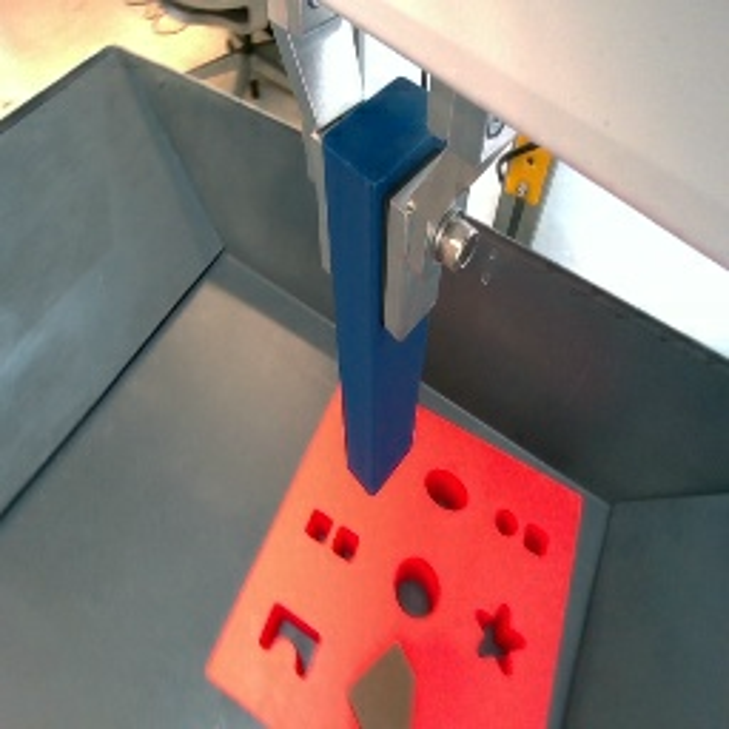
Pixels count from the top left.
Which of point [482, 363] and point [263, 605] is at the front, depth-wise? Answer: Point [263, 605]
Tell me how far into the scene point [66, 160] sits, measured from the camera. Answer: 46.6 cm
Give an estimate of the distance between point [155, 41] and point [482, 363]. Answer: 234.0 cm
does point [155, 41] sit closer to the lens than point [58, 699] does
Answer yes or no. Answer: No
Looking at this photo, what's the depth of point [323, 408]? Answer: 47.6 cm
Please tell me the depth of point [249, 687] as seen from the camera. Answer: 31.9 cm
